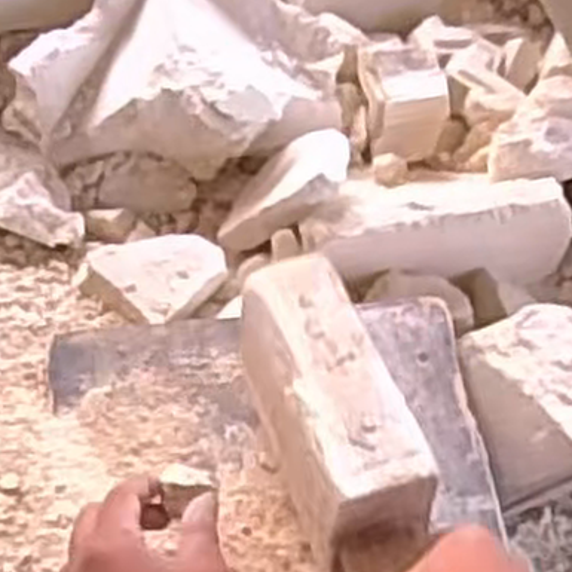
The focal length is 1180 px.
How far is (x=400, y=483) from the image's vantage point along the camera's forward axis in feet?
1.78

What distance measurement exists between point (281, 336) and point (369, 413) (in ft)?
0.20

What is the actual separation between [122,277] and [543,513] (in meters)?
0.30

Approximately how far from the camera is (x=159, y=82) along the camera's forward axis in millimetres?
781

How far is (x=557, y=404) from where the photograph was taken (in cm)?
70.1

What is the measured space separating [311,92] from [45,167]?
0.19 m

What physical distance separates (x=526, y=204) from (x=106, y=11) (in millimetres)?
314

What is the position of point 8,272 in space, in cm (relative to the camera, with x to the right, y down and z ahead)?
(-18.5, -0.9, 77.3)

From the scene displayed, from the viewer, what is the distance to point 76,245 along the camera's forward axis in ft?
2.61

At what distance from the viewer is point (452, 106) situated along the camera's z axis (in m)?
0.86

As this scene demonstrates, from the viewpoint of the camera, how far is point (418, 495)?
1.796ft

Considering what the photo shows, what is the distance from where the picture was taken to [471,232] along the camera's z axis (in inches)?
30.23

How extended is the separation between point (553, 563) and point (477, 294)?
18.1 centimetres

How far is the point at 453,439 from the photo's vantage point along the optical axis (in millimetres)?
695

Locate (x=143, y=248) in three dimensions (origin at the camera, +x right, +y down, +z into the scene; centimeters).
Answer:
(-9.3, -2.4, 76.9)

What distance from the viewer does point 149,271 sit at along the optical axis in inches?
29.81

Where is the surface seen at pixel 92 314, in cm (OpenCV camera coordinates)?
(-12.3, 1.8, 74.8)
